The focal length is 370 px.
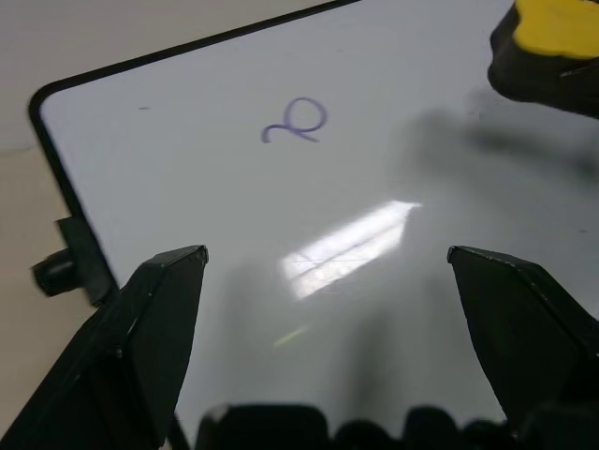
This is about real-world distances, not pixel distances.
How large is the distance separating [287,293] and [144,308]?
0.227ft

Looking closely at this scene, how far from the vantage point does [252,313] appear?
124mm

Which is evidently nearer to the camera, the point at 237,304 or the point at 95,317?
the point at 95,317

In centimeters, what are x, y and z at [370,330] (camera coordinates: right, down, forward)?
(2.4, 3.6, 12.6)

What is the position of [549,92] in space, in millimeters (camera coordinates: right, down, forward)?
(83, -44, 120)

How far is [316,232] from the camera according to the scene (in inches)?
5.57

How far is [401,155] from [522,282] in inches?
3.83

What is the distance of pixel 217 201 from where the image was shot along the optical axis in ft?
0.467

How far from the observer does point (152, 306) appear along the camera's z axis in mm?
67

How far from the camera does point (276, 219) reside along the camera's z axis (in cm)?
14.2

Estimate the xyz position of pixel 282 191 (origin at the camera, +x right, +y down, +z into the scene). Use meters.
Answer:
(-0.007, -0.014, 0.148)

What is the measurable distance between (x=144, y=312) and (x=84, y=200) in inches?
3.57

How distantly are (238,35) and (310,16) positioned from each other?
0.040m

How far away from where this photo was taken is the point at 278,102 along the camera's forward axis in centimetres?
16.6

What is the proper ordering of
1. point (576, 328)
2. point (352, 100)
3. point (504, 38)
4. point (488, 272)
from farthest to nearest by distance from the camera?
point (352, 100), point (504, 38), point (488, 272), point (576, 328)

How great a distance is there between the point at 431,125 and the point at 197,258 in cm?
12.5

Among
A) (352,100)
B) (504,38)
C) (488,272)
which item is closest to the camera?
(488,272)

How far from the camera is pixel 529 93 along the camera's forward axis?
4.84 inches

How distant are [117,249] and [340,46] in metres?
0.141

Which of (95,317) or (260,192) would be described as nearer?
(95,317)

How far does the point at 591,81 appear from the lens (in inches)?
4.41

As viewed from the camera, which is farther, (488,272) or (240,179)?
(240,179)

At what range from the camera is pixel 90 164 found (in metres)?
0.141
